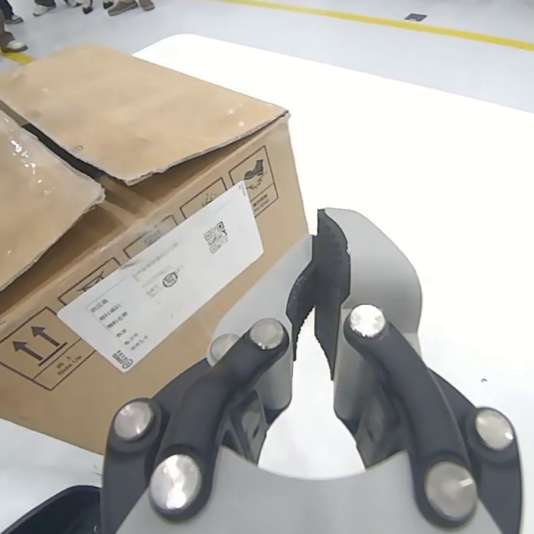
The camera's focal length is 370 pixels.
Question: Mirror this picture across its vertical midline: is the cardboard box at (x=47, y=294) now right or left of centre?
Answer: right

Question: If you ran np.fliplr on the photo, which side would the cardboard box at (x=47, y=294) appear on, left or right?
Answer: right

